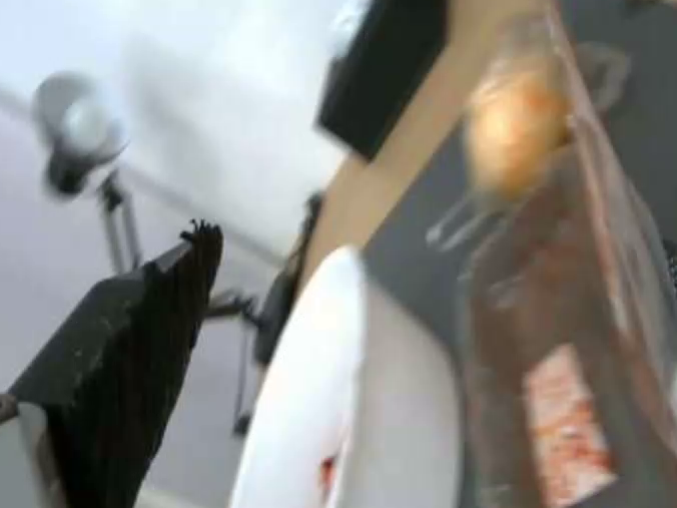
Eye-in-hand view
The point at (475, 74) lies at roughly 19.6 in from the camera.
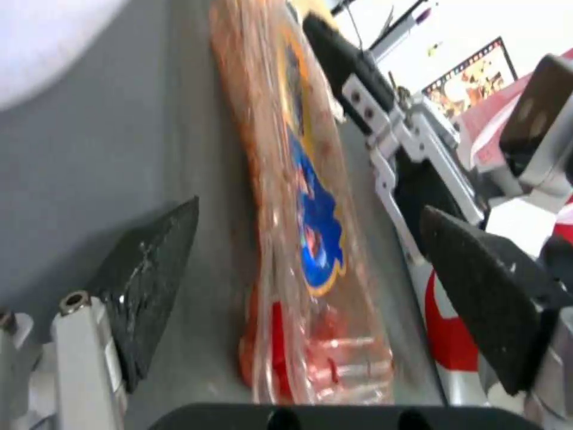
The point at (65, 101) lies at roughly 4.1 in from the camera.
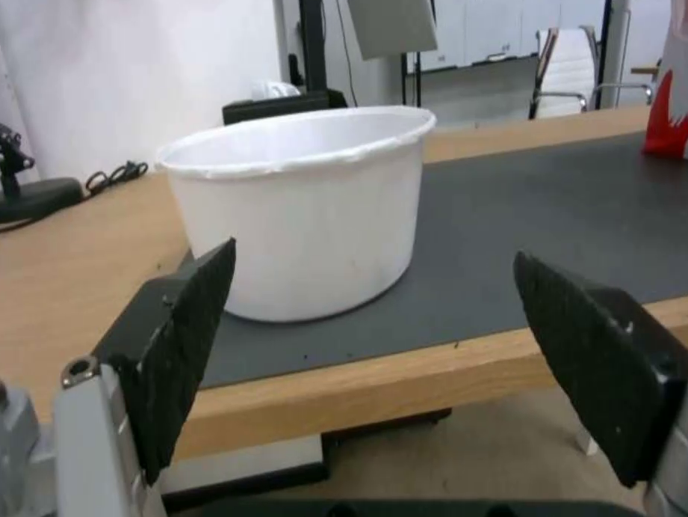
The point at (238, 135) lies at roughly 15.4 in from the camera.
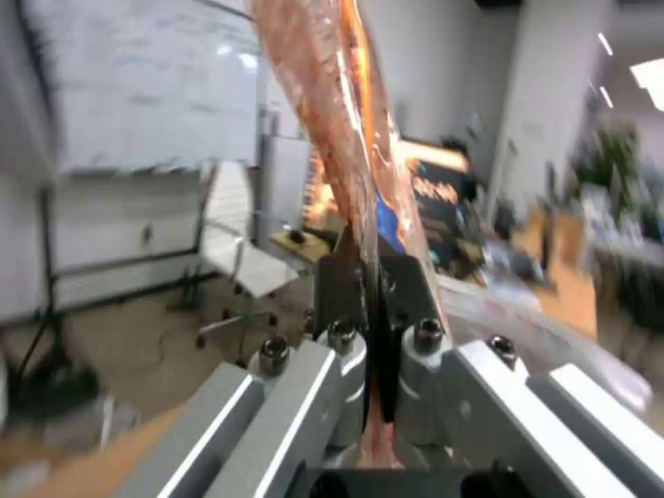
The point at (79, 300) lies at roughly 99.6 in from the camera.
